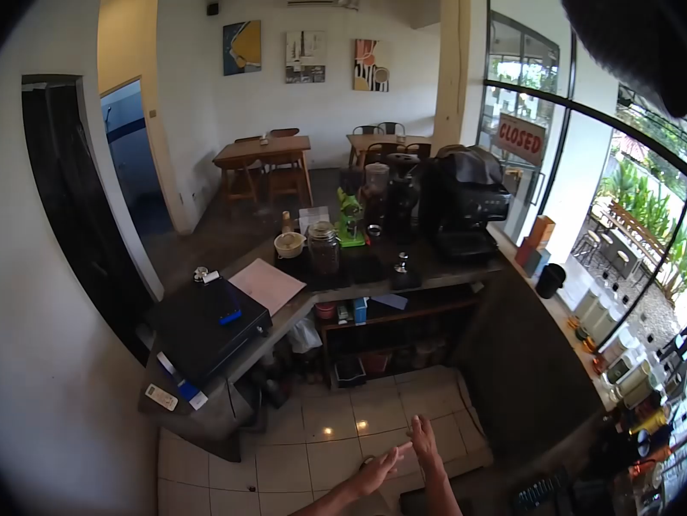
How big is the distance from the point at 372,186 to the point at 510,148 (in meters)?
0.770

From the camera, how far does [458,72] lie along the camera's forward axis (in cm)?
105.3

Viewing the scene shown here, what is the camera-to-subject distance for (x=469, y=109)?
117.0 centimetres

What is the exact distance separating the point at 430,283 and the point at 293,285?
1.776 ft

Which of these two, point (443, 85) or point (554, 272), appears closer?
point (554, 272)

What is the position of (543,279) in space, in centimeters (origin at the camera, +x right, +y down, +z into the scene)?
(84.9, 9.0, 88.2)

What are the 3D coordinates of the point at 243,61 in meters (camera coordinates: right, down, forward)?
(-1.399, -2.759, 2.738)

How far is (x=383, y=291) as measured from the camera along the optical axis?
0.992 metres

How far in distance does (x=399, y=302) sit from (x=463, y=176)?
59.2 cm

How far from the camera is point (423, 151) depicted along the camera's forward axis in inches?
107.00

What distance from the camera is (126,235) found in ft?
4.962

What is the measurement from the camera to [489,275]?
3.553 feet

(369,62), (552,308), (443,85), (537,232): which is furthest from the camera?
(369,62)

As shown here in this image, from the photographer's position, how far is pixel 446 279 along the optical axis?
104.1 cm

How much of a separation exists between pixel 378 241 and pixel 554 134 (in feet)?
4.906

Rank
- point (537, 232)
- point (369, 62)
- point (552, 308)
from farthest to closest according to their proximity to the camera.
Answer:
point (369, 62)
point (537, 232)
point (552, 308)

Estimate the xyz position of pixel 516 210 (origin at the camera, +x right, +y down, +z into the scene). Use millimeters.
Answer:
(1482, -408, 1880)

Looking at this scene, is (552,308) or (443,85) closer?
(552,308)

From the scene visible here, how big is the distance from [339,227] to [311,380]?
0.862 meters

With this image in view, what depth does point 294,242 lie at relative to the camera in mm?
1102

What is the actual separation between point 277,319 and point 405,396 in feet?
3.212

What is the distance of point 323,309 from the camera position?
1.044 meters
